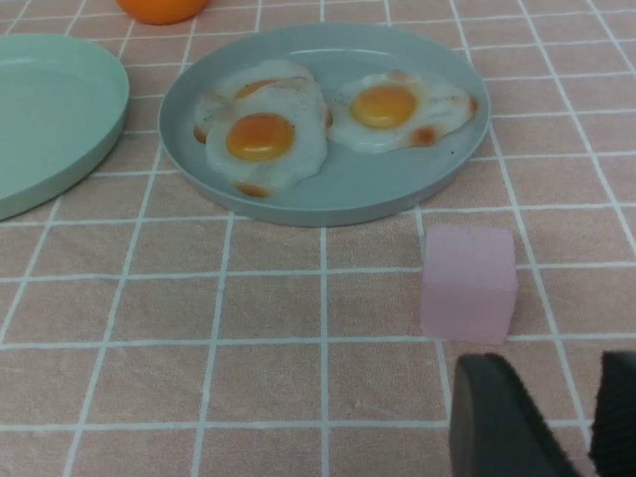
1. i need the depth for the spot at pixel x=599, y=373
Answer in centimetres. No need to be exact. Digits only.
27
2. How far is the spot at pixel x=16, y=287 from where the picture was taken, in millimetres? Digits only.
315
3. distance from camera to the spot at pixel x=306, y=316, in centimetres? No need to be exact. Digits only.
29
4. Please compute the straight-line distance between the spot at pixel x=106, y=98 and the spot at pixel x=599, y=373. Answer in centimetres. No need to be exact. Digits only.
33
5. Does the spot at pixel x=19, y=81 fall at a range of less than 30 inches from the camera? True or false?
true
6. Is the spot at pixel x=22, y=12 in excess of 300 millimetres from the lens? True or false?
true
